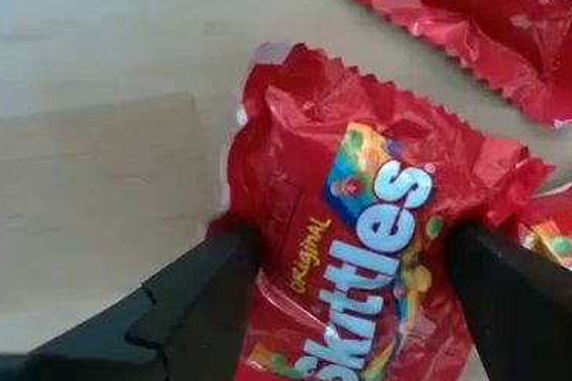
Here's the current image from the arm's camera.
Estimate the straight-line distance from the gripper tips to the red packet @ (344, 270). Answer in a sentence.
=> The red packet @ (344, 270) lies roughly 1.2 cm from the fingertips.
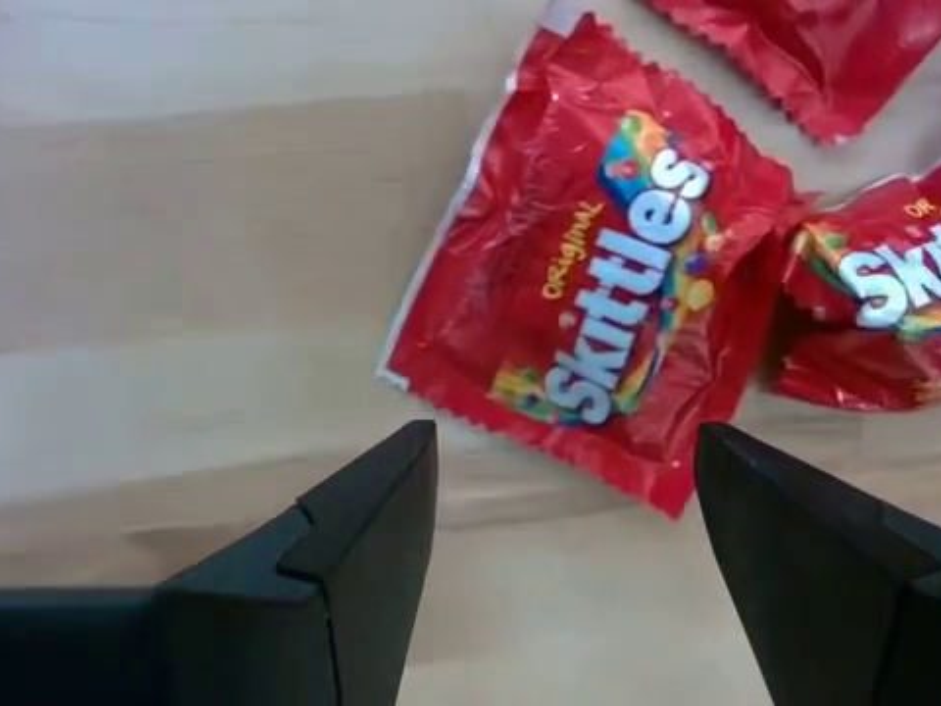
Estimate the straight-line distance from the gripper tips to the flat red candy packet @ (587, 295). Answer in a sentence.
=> The flat red candy packet @ (587, 295) lies roughly 3.2 cm from the fingertips.
